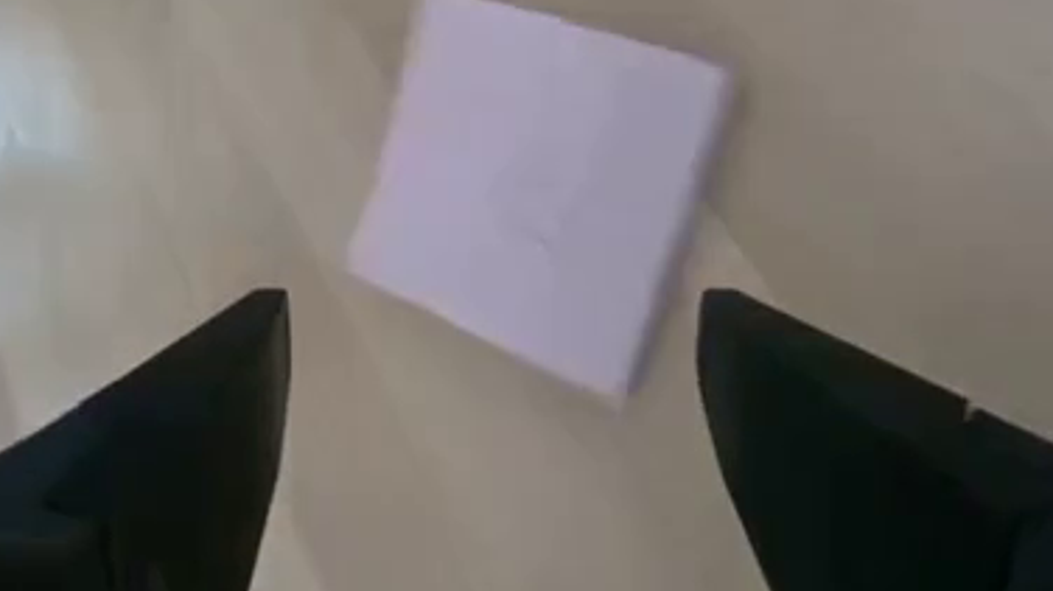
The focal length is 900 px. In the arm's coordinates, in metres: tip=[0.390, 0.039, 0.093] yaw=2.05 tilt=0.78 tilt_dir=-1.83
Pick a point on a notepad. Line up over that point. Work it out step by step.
Notepad: pixel (544, 183)
Going straight down, the gripper lands at: (736, 307)
Gap right in the picture ≈ -0.040 m
Gap up in the picture ≈ 0.027 m
Picture right, in the arm's axes = (cos(yaw), sin(yaw)) = (cos(2.05), sin(2.05)) = (-0.461, 0.887)
Picture up, in the arm's axes = (-sin(yaw), cos(yaw)) = (-0.887, -0.461)
Move = gap right * picture right + gap up * picture up = -0.040 * (-0.461, 0.887) + 0.027 * (-0.887, -0.461) = (-0.006, -0.048) m
Goal = tip + move = (0.390, 0.039) + (-0.006, -0.048) = (0.384, -0.009) m
Distance to move = sqrt((-0.006)^2 + (-0.048)^2) = 0.048 m
Lined up before moving (within 0.02 m)? 0.048 >= 0.02, so no
